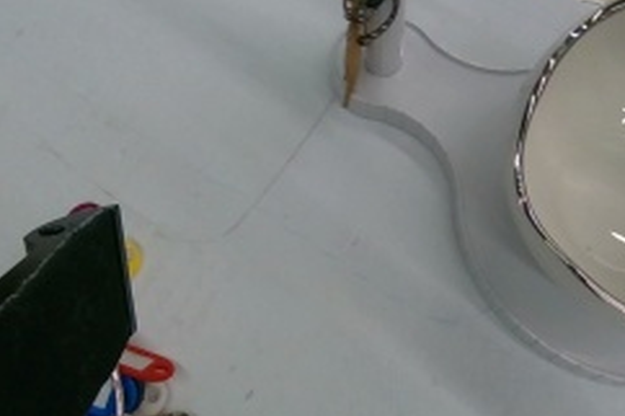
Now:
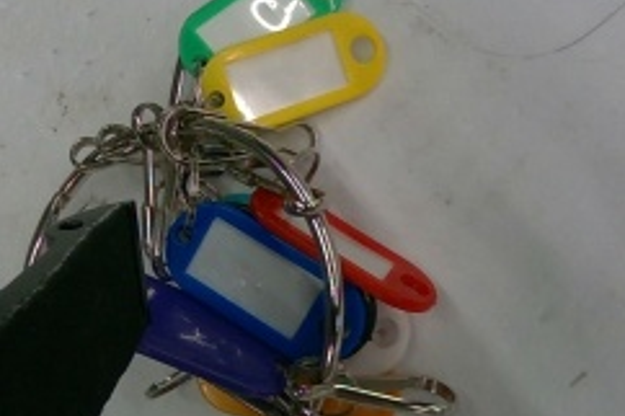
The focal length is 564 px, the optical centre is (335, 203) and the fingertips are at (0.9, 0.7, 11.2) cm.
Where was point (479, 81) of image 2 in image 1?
[188, 258]
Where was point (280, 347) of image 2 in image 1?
[97, 413]
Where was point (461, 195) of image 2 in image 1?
[185, 317]
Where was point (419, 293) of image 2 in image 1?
[164, 370]
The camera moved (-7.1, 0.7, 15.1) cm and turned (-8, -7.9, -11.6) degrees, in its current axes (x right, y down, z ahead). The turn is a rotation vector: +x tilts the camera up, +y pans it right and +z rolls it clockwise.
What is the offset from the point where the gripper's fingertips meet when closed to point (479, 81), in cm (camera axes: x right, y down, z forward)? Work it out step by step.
Same point in image 1: (188, 258)
Lens distortion: small
With the camera's turn undone = (188, 258) rotated by (8, 7.9, 11.6) degrees = (268, 157)
Disparity in x = 268 − 479 = -211 px
Pixels from centre = 268 − 335 = -67 px
Depth = (focal length × move right − pixels from centre × move ahead) / disparity = (564 × (-7.1) − (-67) × 15.1) / (-211) = (-4004.4 − (-1011.7)) / (-211) = -2992.7 / (-211) = 14.2 cm
Right of the camera = (x − centre x) × depth / focal length = (479 − 335) × 14.2 / 564 = 3.6 cm
Down from the camera = (y − centre y) × depth / focal length = (81 − 203) × 14.2 / 564 = -3.1 cm
Offset = (right, down, depth) − fingertips = (3.6, -3.1, 14.2) − (0.9, 0.7, 11.2) = (2.7, -3.8, 3.0) cm
Would the fingertips close on that exact spot? no
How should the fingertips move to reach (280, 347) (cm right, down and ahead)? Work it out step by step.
Same point in image 1: (97, 413)
Lens distortion: small
With the camera's turn undone = (97, 413) rotated by (8, 7.9, 11.6) degrees = (164, 280)
Disparity in x = 164 − 280 = -116 px
Pixels from centre = 164 − 335 = -171 px
Depth = (focal length × move right − pixels from centre × move ahead) / disparity = (564 × (-7.1) − (-171) × 15.1) / (-116) = (-4004.4 − (-2582.1)) / (-116) = -1422.3 / (-116) = 12.3 cm
Right of the camera = (x − centre x) × depth / focal length = (280 − 335) × 12.3 / 564 = -1.2 cm
Down from the camera = (y − centre y) × depth / focal length = (347 − 203) × 12.3 / 564 = 3.1 cm
Offset = (right, down, depth) − fingertips = (-1.2, 3.1, 12.3) − (0.9, 0.7, 11.2) = (-2.1, 2.4, 1.1) cm
Would the fingertips close on that exact spot? no
